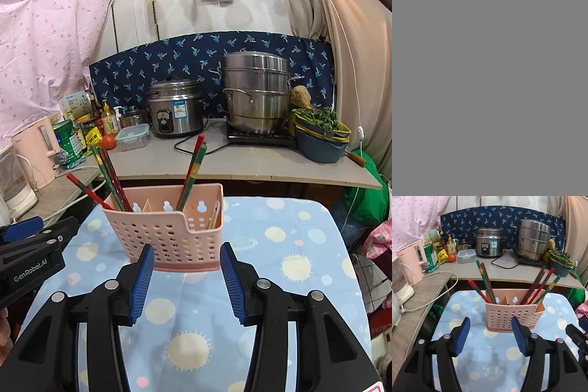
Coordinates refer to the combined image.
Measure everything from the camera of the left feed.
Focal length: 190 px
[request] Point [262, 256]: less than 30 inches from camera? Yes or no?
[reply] yes
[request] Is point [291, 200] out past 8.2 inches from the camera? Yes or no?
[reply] yes
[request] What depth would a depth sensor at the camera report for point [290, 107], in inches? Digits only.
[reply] 28.2
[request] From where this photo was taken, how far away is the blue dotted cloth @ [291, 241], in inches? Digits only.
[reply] 13.7
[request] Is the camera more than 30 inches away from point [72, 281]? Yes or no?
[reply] no
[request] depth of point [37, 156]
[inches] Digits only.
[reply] 19.1
